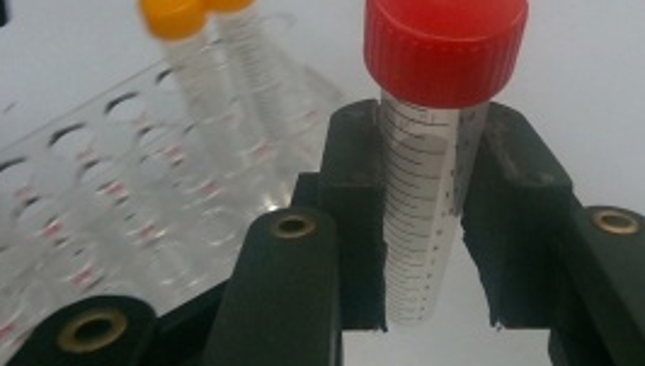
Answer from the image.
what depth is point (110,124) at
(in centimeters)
22.3 cm
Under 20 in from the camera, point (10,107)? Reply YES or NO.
YES
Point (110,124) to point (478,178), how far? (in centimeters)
17.8 cm
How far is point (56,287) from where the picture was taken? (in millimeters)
184 mm
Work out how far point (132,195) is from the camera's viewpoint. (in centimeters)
20.1 cm
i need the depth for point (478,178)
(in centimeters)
8.4 cm
